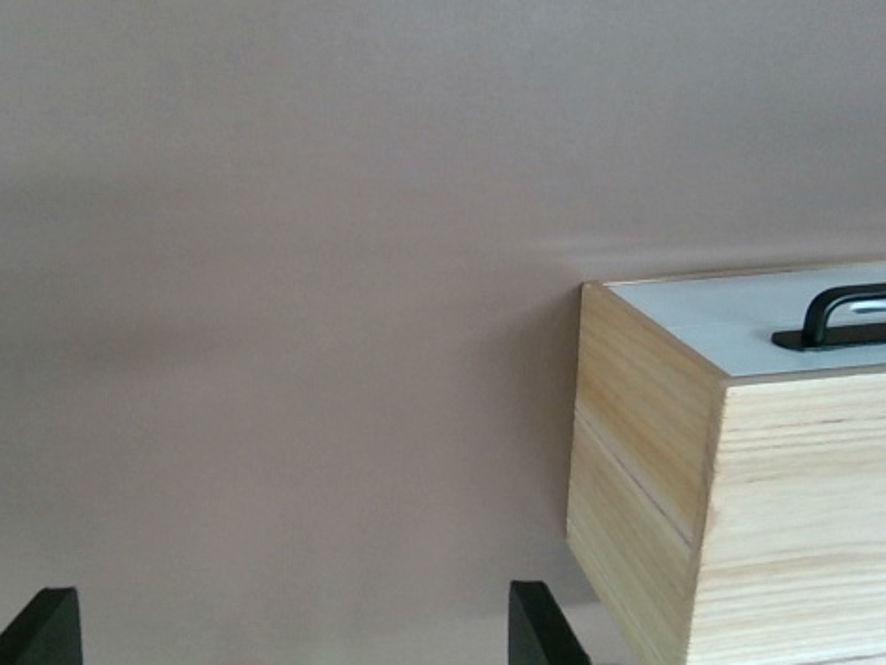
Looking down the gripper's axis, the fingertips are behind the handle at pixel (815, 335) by 282 mm.
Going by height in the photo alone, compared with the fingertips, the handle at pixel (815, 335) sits higher.
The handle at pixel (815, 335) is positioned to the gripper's right.
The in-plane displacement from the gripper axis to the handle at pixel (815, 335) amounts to 299 mm to the right and 31 mm up.
